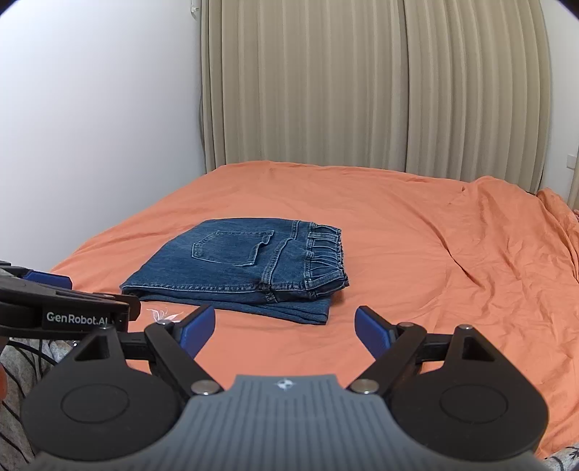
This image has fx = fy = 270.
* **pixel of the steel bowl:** No steel bowl in this image
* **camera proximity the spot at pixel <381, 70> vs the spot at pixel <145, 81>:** spot at pixel <145, 81>
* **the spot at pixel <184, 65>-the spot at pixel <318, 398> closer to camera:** spot at pixel <318, 398>
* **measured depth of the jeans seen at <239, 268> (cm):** 41.7
